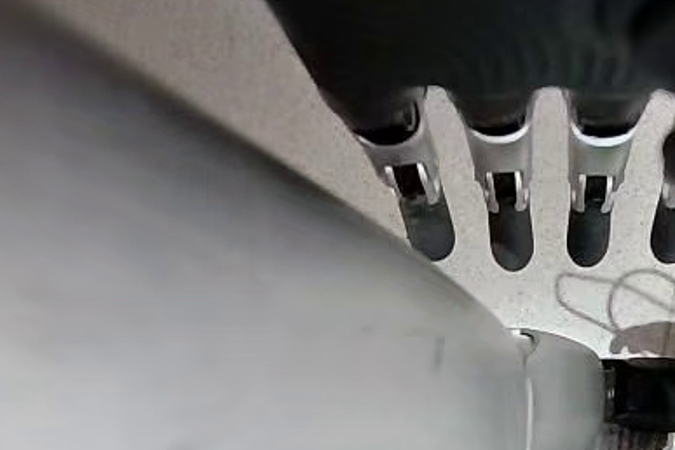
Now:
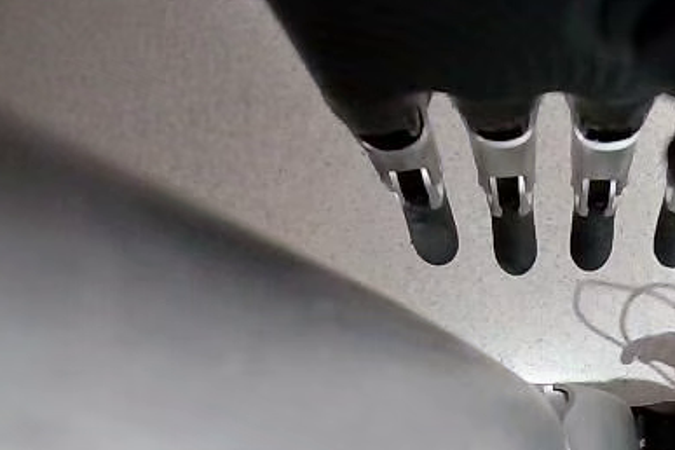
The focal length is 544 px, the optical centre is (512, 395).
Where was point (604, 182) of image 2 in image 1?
on the gripper
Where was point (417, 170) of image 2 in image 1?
on the gripper
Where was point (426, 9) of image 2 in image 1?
on the gripper
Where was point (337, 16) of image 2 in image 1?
on the gripper
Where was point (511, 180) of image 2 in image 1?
on the gripper
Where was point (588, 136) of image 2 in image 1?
on the gripper
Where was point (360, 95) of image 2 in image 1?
on the gripper
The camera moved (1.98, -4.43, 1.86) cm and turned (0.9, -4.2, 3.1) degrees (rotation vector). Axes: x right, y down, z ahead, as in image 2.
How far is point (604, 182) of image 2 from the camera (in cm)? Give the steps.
Same point in image 1: it moves with the camera, so can't triangulate
Depth ≈ 16.9 cm
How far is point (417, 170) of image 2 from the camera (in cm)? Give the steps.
Same point in image 1: it moves with the camera, so can't triangulate
Depth ≈ 13.9 cm
